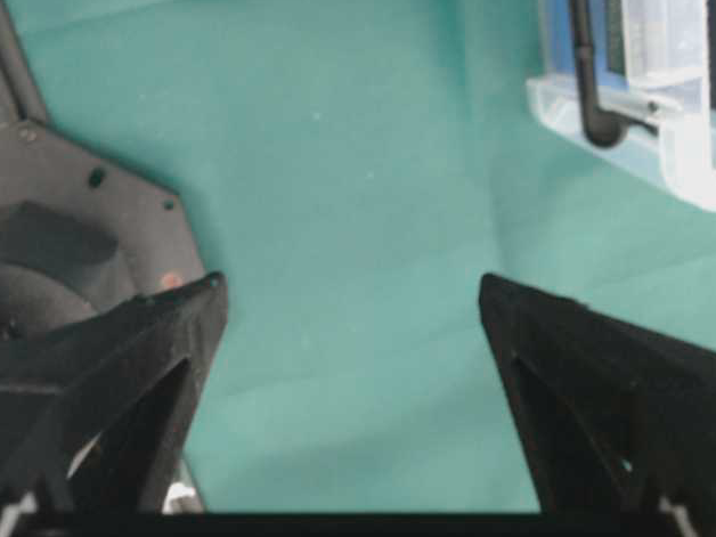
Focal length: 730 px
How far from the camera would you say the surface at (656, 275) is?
49.3 cm
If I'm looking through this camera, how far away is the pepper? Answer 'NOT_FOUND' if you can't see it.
NOT_FOUND
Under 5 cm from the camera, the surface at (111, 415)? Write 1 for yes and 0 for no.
0
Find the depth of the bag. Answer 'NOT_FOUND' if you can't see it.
NOT_FOUND
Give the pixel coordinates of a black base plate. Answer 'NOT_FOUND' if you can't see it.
(71, 238)
